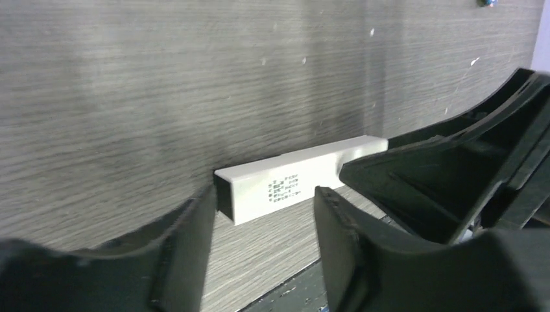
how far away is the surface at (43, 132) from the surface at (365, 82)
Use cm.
Somewhere around 22.3 centimetres.

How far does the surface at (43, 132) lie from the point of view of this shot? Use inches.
Roughly 4.7 inches from the viewpoint.

